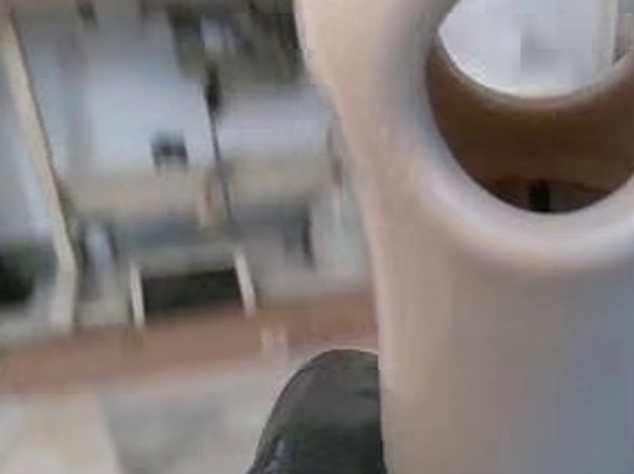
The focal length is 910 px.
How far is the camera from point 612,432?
60mm

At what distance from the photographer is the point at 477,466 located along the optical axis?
61 millimetres

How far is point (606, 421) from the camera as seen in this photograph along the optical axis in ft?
0.194

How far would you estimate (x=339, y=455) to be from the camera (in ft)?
0.230
